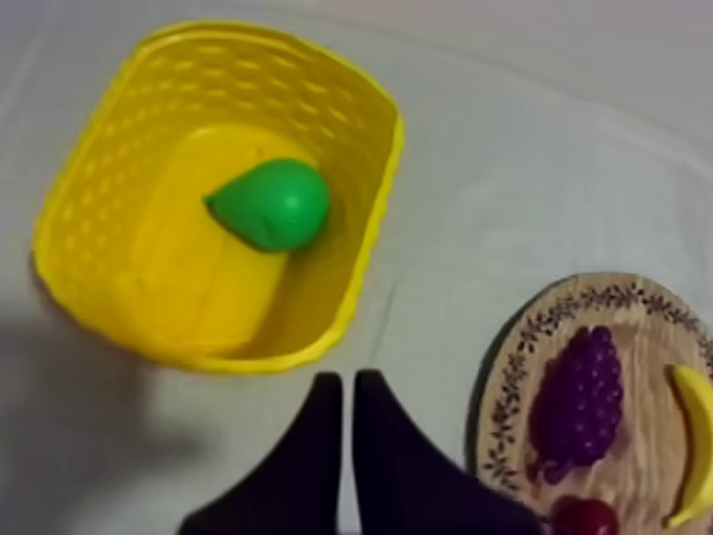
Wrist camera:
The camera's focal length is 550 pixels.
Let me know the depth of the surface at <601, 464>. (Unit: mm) 431 millimeters
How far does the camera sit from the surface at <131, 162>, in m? 0.382 meters
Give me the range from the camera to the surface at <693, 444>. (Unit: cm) 45.2 centimeters
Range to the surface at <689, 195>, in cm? 59.4 centimeters
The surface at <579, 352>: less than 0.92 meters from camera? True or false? true
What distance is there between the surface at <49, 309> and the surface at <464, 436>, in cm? 34.1 centimeters
